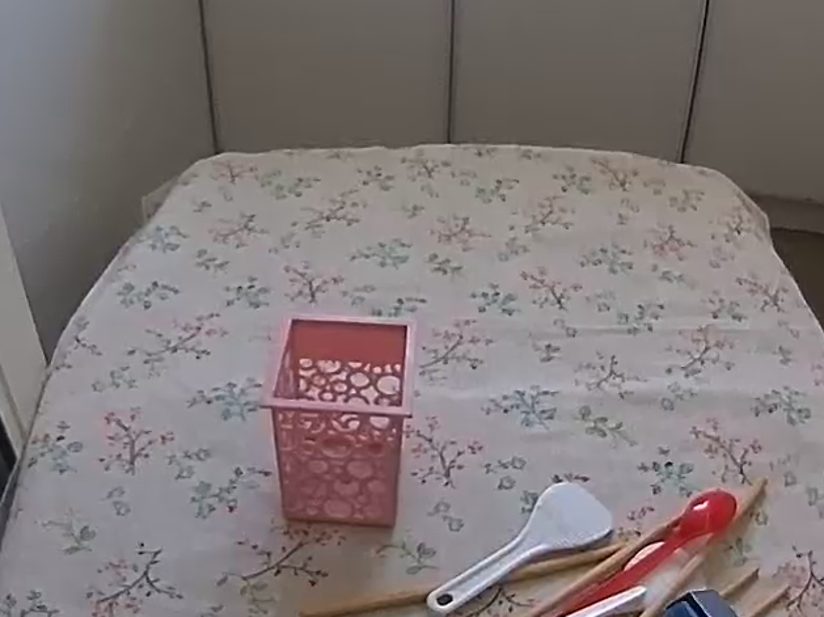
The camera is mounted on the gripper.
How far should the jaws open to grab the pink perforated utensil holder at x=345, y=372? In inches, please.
3 in
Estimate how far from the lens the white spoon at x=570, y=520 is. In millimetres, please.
464 mm
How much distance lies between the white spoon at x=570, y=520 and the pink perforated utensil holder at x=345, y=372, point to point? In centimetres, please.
16 cm
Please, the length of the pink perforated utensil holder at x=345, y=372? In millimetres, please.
119 mm
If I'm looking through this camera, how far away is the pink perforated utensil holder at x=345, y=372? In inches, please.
19 in
